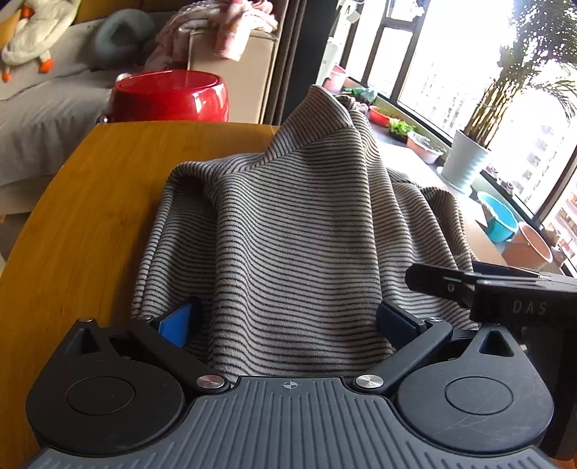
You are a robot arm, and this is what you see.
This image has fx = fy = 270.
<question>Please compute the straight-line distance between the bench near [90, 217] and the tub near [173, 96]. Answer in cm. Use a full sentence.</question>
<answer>Taking depth into account, the bench near [90, 217] and the tub near [173, 96] are 28.8 cm apart.</answer>
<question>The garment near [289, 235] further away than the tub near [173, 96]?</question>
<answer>No.</answer>
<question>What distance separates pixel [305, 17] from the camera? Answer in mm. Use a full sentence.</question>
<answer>The distance from the camera to pixel [305, 17] is 906 mm.</answer>
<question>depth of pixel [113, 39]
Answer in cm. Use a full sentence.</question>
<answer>The camera sees pixel [113, 39] at a depth of 76.1 cm.</answer>
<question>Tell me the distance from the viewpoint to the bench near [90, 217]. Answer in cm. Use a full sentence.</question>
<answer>The camera is separated from the bench near [90, 217] by 18.7 cm.</answer>
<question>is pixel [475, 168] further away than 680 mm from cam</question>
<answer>Yes.</answer>
